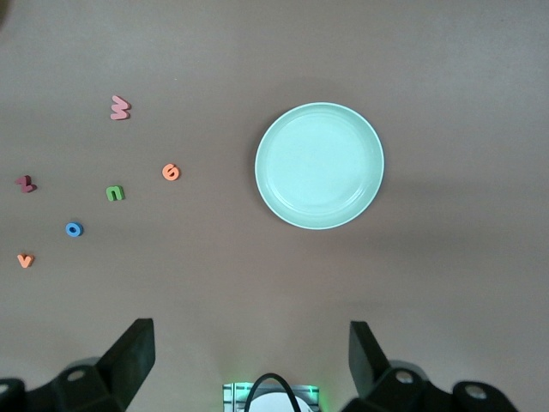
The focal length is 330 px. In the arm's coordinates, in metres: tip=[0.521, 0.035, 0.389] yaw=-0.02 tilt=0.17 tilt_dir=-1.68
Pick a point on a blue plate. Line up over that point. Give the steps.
Blue plate: pixel (319, 159)
Spot straight below the gripper: (270, 177)
Error right in the image ≈ 0.078 m
Error up in the image ≈ 0.028 m
Image right, in the arm's axes = (cos(yaw), sin(yaw)) = (cos(-0.02), sin(-0.02)) = (1.000, -0.020)
Image up, in the arm's axes = (-sin(yaw), cos(yaw)) = (0.020, 1.000)
Move = error right * image right + error up * image up = 0.078 * (1.000, -0.020) + 0.028 * (0.020, 1.000) = (0.079, 0.026) m
Target = tip + move = (0.521, 0.035) + (0.079, 0.026) = (0.600, 0.061) m
Distance to move = sqrt(0.079^2 + 0.026^2) = 0.083 m
Already lined up (within 0.02 m)? 0.083 >= 0.02, so no
